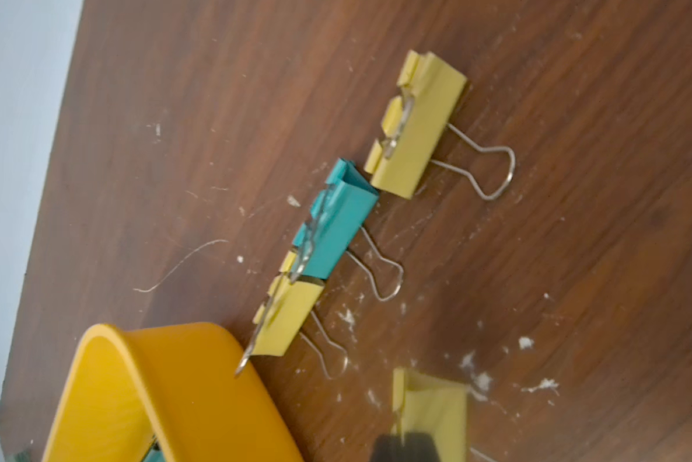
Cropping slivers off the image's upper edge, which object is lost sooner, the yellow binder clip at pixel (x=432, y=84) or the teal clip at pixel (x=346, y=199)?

the yellow binder clip

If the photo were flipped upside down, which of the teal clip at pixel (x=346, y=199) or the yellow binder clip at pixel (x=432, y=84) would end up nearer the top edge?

the teal clip

